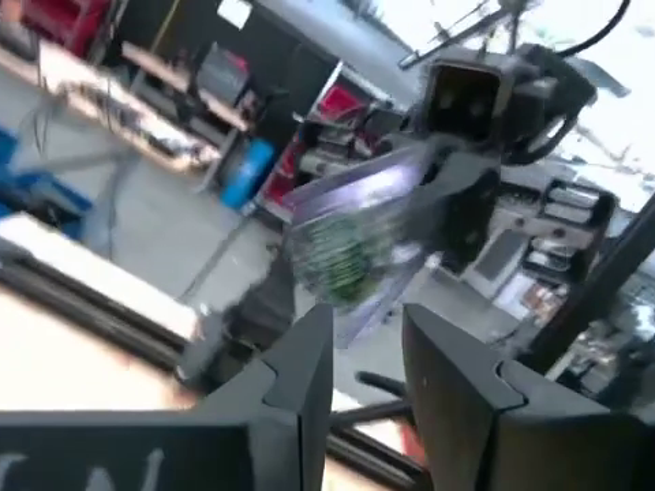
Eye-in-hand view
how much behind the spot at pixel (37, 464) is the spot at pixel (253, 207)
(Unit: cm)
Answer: 391.7
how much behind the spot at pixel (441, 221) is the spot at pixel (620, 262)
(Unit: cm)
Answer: 36.9
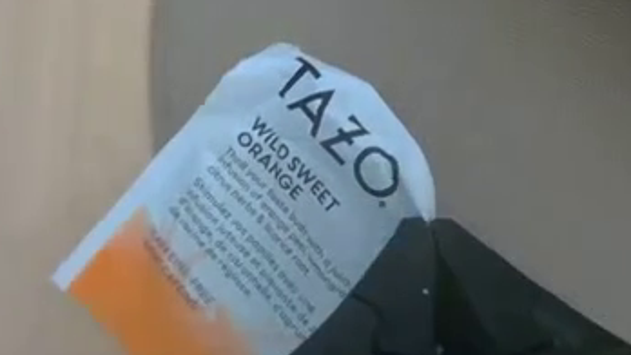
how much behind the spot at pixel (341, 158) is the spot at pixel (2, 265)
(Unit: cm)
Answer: 2.4
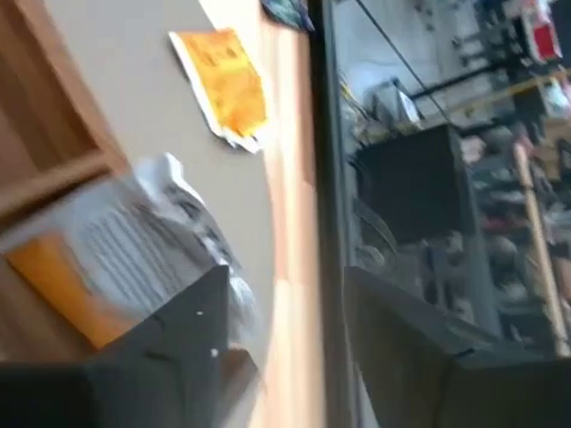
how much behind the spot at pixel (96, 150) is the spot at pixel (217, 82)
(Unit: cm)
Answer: 11.4
